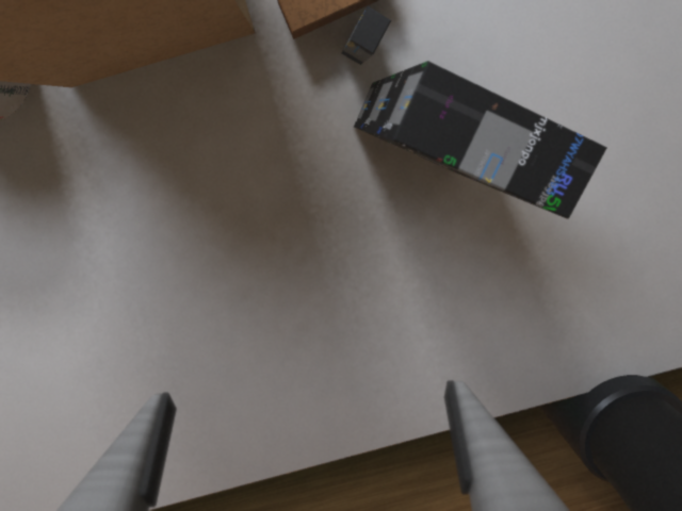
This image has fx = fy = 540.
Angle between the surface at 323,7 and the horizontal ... 0 deg
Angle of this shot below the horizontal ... 74 deg
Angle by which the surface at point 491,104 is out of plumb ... 90 deg
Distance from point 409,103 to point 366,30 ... 0.106m
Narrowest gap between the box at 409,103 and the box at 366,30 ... 0.014m
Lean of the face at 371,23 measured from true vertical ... 90 deg
